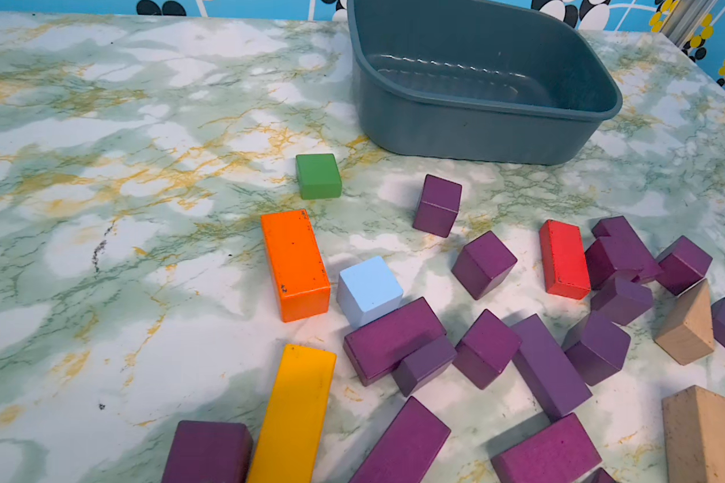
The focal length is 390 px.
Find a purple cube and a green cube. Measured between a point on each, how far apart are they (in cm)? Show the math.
Purple cube: pixel (212, 447), depth ≈ 17.3 cm
Green cube: pixel (320, 179), depth ≈ 29.0 cm
Difference across the image ≈ 14.4 cm
Depth difference = 29.0 − 17.3 = 11.7 cm
Distance = √(difference across the image² + depth difference²) = √(14.4² + 11.7²) = 18.6 cm
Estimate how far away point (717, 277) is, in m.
0.356
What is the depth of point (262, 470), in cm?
18.5
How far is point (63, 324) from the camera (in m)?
0.211
